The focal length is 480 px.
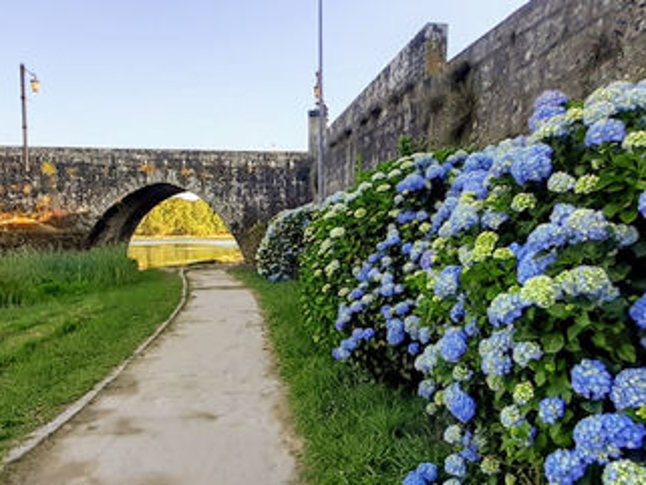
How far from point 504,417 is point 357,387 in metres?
2.10

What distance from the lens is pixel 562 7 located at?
461cm

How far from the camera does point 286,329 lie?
6.04 m

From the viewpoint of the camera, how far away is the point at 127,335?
6.03 meters

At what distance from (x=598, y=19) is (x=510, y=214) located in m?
3.35

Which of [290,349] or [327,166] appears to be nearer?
[290,349]

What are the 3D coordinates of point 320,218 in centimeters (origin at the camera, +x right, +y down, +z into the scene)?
(-3, -24, 492)

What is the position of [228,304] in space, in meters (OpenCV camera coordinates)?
(-1.69, 1.12, 8.51)

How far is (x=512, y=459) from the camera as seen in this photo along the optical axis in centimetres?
174

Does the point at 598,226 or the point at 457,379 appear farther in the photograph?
the point at 457,379

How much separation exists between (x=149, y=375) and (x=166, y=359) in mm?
552

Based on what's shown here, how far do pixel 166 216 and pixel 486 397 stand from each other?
68741 mm

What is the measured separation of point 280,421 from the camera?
134 inches

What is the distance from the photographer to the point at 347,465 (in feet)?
8.49

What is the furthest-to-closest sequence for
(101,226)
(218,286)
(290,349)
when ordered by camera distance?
1. (101,226)
2. (218,286)
3. (290,349)

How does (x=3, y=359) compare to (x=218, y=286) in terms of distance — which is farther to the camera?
(x=218, y=286)

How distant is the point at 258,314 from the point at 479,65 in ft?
15.5

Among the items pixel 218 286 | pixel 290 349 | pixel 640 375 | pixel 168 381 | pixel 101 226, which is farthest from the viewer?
pixel 101 226

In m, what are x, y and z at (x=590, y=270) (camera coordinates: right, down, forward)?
(0.76, 0.08, 1.37)

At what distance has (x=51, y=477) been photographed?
261 cm

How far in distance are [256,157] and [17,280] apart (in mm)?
10143

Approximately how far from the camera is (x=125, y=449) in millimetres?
2923

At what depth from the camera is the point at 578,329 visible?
1.38 m
